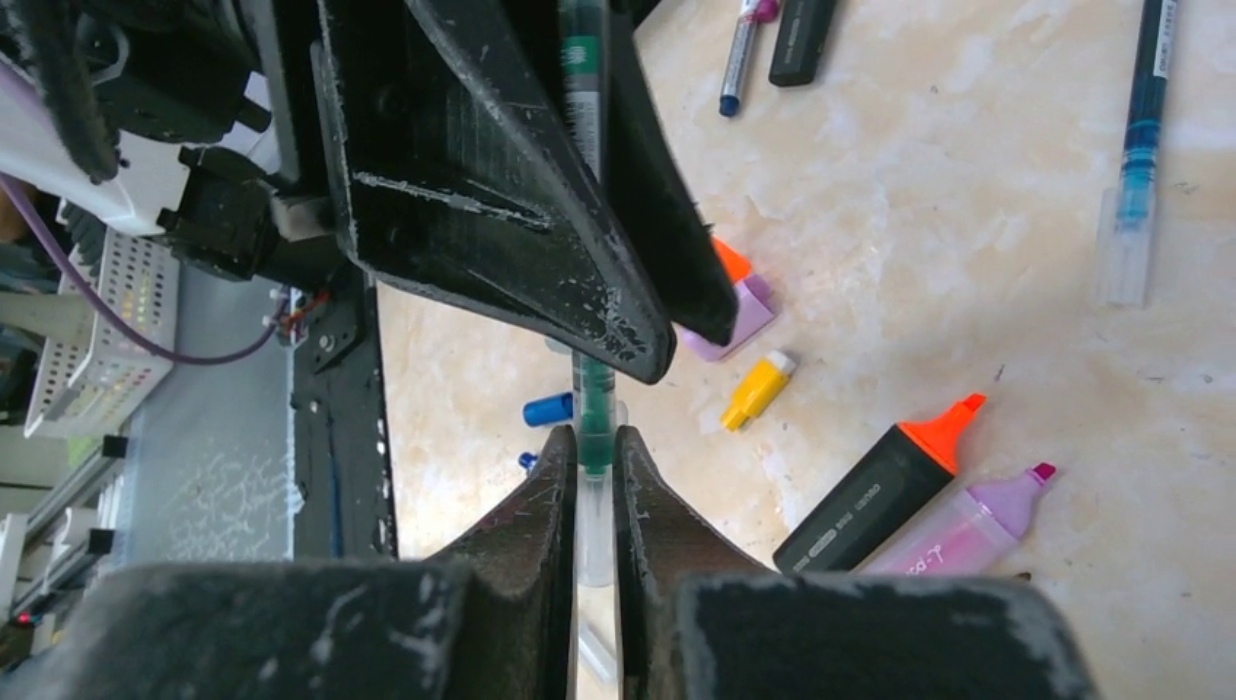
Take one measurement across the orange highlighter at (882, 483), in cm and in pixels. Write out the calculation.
Physical size: about 2.6 cm
Edge pixels: (860, 461), (913, 514)
Size in the image = sqrt((913 - 860)^2 + (514 - 461)^2) = 75 px
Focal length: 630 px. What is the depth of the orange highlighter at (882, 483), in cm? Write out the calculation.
Depth = focal length * physical size / size in the image = 630 * 2.6 / 75 = 21.8 cm
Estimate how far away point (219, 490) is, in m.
0.591
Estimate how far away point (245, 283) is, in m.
0.681
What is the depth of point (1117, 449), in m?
0.204
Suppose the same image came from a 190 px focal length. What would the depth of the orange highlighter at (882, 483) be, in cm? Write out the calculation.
Depth = focal length * physical size / size in the image = 190 * 2.6 / 75 = 6.6 cm
